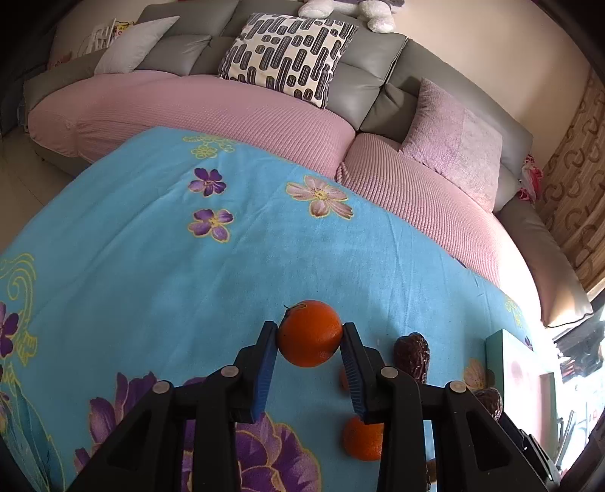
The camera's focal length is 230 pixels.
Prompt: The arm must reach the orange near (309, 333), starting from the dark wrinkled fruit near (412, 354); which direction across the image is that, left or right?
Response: Left.

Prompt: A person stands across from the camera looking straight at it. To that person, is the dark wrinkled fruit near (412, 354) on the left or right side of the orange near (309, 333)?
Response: Left.

